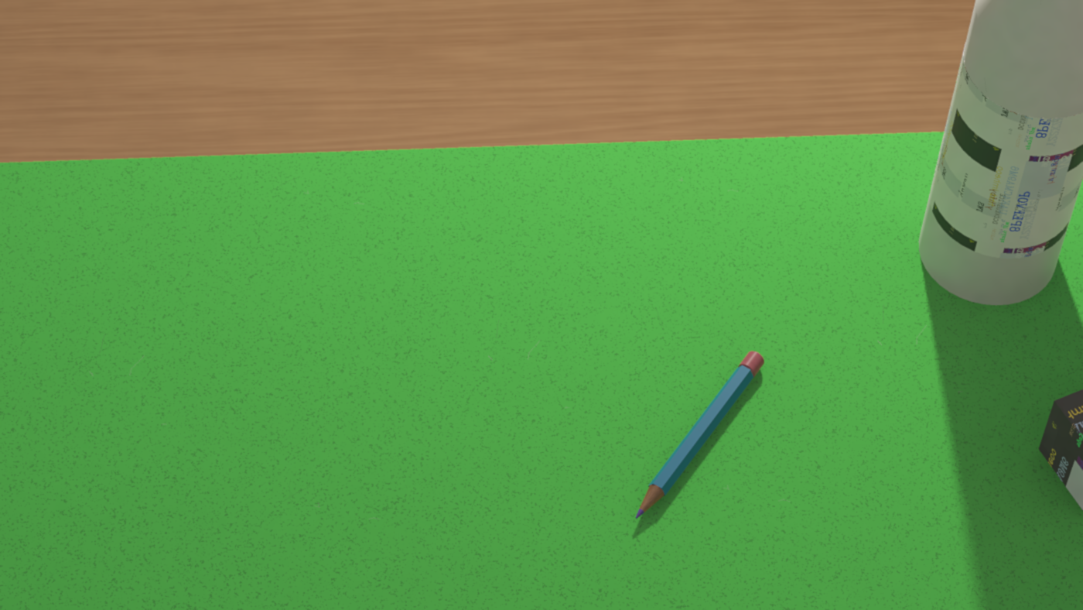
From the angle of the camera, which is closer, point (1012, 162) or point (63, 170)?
point (1012, 162)

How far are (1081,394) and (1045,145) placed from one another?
128 millimetres

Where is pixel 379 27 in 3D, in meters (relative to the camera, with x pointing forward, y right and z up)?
(2.427, -0.147, 0.252)

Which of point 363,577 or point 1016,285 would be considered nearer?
point 363,577

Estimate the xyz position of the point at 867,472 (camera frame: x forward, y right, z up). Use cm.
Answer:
(137.6, 16.8, -8.6)

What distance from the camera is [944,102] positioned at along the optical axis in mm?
2398

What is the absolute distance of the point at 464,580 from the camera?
1.325m

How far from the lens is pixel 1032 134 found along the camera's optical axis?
1341 millimetres

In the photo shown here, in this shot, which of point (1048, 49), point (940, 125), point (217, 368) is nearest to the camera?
point (1048, 49)

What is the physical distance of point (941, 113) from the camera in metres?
2.390

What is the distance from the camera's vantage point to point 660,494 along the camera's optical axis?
1.353 metres

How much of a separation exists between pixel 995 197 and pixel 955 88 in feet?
0.198

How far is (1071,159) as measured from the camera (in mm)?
1363

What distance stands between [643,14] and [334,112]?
30.7 centimetres

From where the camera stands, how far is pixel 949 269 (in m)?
1.442

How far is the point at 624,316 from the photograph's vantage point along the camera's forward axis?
4.702ft

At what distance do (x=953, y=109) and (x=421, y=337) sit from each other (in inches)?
11.95
